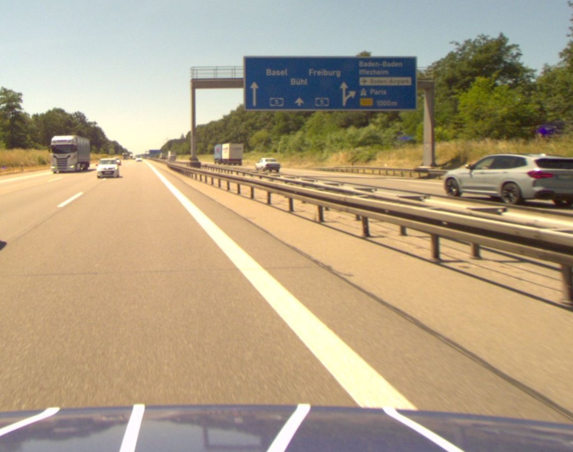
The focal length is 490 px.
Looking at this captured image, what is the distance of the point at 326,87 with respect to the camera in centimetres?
4177

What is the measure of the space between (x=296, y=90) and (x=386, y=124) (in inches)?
1632

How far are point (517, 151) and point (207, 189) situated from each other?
85.5 feet

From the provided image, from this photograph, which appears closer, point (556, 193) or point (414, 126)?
point (556, 193)

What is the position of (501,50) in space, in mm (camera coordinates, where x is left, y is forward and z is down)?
(-24379, 67059, -21589)

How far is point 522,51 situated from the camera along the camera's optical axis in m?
74.8

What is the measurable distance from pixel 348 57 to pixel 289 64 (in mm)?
4856

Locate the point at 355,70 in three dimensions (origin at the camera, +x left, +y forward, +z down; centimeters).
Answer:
(-512, 4235, -1282)

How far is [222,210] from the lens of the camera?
13.9 m

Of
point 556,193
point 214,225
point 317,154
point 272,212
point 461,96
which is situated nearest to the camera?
point 214,225

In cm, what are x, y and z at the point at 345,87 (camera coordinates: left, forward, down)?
(-427, 4226, -1147)

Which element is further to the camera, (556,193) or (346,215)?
(556,193)

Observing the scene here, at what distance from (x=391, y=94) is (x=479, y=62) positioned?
2738 centimetres

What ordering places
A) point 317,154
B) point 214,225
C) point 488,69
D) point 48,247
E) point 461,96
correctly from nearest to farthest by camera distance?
point 48,247 < point 214,225 < point 461,96 < point 488,69 < point 317,154

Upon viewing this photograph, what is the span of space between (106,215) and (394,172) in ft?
129

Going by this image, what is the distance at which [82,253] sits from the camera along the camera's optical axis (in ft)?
25.7

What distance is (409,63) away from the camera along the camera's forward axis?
4368 centimetres

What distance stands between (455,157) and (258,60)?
1816cm

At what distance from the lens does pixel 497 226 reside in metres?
7.79

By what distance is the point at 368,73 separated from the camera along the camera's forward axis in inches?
1691

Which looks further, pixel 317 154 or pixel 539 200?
pixel 317 154

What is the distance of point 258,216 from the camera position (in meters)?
12.9

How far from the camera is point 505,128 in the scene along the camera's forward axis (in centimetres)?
5743
